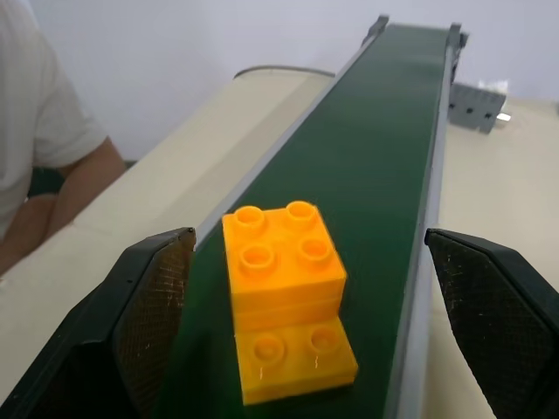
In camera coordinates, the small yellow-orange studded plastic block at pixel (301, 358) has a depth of 9.1 cm.
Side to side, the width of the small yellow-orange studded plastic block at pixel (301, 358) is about 1.7 cm.
